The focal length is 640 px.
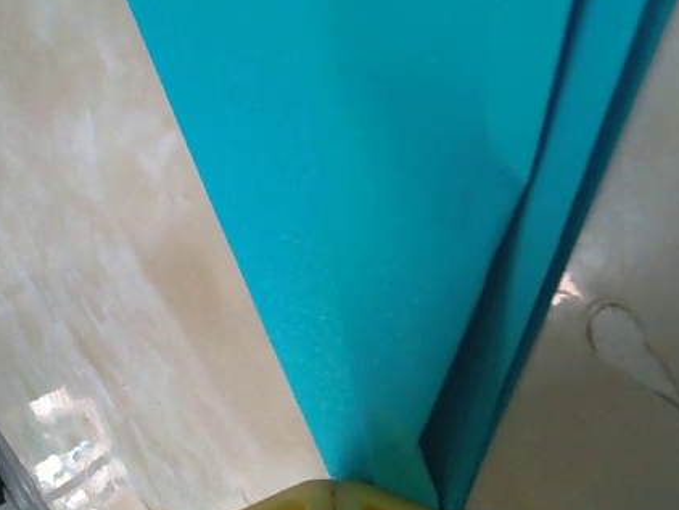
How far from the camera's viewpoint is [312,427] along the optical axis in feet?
0.304

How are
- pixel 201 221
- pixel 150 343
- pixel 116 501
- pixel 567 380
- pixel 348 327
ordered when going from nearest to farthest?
pixel 567 380 < pixel 348 327 < pixel 201 221 < pixel 150 343 < pixel 116 501

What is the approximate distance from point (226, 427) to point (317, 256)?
52 mm

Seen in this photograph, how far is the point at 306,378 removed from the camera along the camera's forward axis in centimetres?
9.1

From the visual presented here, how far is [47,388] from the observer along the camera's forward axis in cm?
20.4

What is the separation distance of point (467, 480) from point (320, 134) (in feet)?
0.148

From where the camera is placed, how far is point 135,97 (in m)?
0.108

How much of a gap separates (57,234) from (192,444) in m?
0.064

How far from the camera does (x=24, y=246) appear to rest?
0.587 ft

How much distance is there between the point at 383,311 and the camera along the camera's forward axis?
0.251ft

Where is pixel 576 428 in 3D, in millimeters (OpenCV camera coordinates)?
(24, 17, 62)

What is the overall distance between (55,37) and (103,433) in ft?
0.348

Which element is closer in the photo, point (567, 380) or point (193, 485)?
point (567, 380)

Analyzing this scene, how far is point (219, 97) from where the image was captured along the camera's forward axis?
0.293 ft

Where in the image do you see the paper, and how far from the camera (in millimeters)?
[409,124], 67 millimeters

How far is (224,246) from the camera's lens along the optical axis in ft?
0.331

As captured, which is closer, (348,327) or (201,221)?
(348,327)

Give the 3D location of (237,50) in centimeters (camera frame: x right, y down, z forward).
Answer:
(-1.4, -2.7, 8.4)
